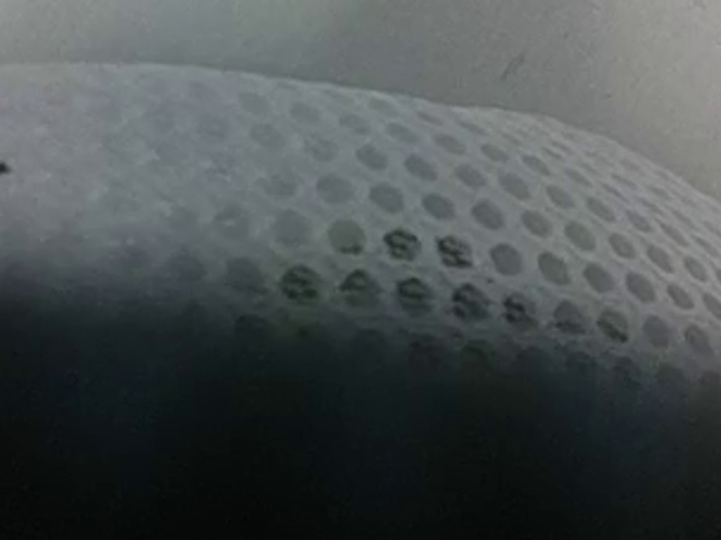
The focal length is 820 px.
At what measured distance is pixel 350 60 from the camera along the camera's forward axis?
0.396ft

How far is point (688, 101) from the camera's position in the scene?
119mm

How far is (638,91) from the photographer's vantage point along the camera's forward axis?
11.9 cm

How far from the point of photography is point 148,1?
0.123m

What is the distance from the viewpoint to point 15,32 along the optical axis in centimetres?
12.3

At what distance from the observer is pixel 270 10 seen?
0.122 metres
